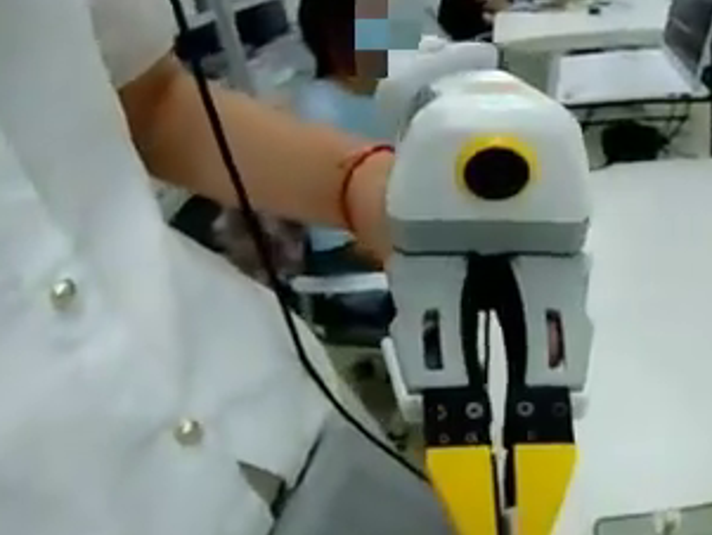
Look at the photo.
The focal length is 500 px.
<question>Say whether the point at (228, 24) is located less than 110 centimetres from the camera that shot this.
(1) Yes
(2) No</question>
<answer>(2) No</answer>
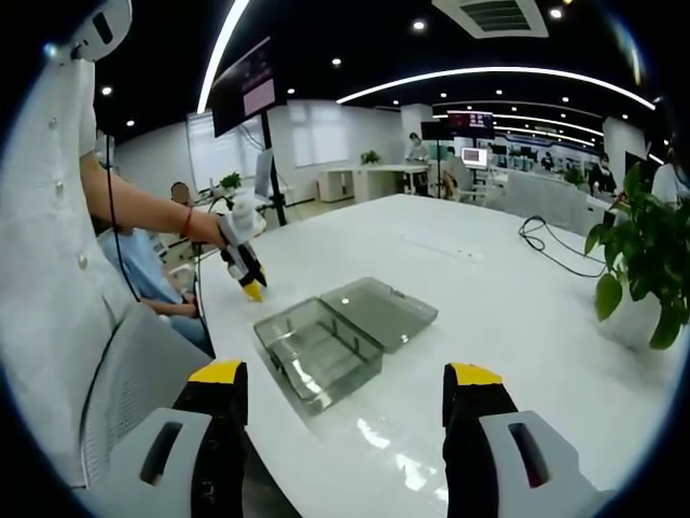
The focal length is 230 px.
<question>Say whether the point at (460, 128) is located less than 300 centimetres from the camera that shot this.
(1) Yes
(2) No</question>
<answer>(1) Yes</answer>
